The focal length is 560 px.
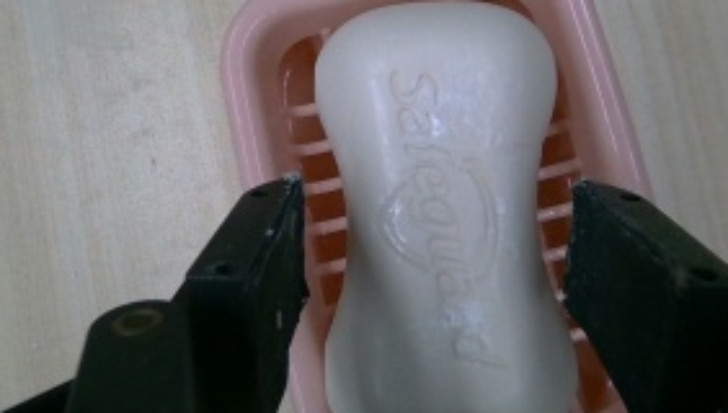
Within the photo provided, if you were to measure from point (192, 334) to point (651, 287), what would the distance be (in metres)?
0.06

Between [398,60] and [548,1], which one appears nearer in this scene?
[398,60]

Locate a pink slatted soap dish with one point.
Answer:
(249, 63)

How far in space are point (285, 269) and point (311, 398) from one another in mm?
48

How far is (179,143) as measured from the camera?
0.16m

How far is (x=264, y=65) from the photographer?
0.12m

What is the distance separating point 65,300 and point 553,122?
0.14m

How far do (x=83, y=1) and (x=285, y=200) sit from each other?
115 millimetres

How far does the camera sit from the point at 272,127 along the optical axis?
0.407 feet

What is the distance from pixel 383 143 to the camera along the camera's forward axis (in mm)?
87

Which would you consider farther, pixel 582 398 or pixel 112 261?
pixel 112 261

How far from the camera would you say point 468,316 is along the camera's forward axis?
0.278ft

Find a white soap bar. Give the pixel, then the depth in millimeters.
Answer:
(442, 243), 85 millimeters

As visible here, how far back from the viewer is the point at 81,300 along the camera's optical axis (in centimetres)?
15.7

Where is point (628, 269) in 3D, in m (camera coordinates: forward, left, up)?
(0.075, -0.036, -0.009)

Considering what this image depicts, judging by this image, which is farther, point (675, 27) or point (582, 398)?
point (675, 27)

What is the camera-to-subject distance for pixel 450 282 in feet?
0.28

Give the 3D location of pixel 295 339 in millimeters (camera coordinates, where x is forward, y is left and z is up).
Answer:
(108, 13, -25)

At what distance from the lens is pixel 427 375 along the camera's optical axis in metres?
0.09
